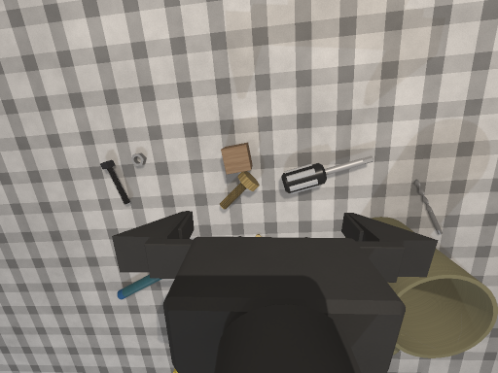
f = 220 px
Query: Give the end-effector-frame move to the screwdriver at (315,175), all three parts. (in centimeters) Round it.
Result: 5 to the right, 2 up and 6 forward
Query: What's the image-vertical offset of the marker from the gripper's line in the wrist camera, in centimeters? Round it.
Result: 14 down
Query: On which side, left or right, of the fingers is the marker?
Result: left
Query: Which way must you shift to be aligned with the drill bit at (428,208): left or right?
Result: right
Query: In this image, how far are the gripper's fingertips from the block at (236,158), in centimeters? Round it. Digits only.
Result: 8
